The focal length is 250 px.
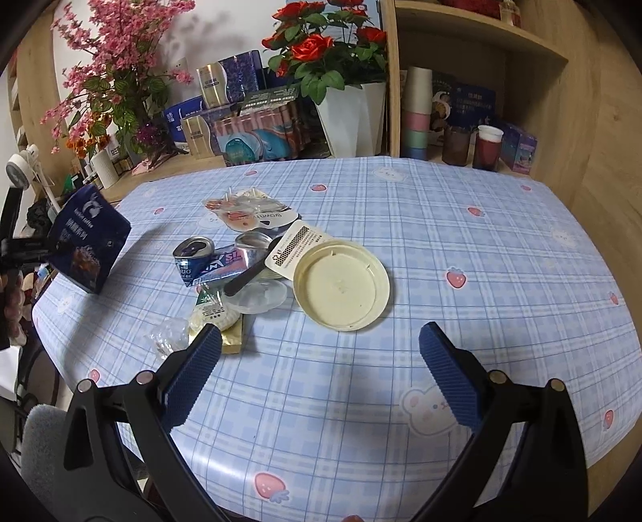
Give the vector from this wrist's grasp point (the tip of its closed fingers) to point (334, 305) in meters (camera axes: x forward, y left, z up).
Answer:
(0.102, -0.011, -0.009)

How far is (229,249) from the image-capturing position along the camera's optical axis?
0.287 metres

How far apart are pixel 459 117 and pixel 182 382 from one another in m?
0.840

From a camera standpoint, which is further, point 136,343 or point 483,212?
point 483,212

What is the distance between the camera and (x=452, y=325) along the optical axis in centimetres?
21.0

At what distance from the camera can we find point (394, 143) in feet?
1.522

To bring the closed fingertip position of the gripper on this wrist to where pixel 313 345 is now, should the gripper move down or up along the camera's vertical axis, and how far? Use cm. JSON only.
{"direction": "down", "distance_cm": 4.3}

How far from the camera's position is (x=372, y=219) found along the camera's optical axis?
33.9cm

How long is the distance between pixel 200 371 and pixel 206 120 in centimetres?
81.6

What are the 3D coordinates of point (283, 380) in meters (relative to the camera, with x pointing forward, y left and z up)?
(0.192, 0.033, -0.105)

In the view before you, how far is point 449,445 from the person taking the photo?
131 mm

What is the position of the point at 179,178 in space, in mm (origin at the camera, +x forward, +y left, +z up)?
(580, 394, 220)

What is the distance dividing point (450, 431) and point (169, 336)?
11.12 inches

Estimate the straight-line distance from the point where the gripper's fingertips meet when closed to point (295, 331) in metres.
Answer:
0.107

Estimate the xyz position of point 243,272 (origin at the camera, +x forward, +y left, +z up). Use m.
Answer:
(0.245, 0.080, -0.016)

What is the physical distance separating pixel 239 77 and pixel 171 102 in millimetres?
508

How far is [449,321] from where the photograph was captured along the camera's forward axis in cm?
21.3

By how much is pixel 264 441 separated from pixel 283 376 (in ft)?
0.202

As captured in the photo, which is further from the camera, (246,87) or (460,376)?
(246,87)

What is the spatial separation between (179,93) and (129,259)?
2.885 feet

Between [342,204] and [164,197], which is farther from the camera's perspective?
[164,197]

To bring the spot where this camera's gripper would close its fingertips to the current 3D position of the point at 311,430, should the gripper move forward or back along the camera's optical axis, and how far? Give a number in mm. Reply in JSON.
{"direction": "forward", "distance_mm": 29}

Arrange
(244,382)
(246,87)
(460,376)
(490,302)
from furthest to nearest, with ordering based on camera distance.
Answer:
(246,87) → (490,302) → (244,382) → (460,376)

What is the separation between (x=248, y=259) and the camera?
0.839 ft

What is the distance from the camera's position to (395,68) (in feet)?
1.141

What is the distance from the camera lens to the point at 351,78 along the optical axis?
39.3 cm

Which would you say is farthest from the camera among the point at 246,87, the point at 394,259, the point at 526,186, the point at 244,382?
the point at 246,87
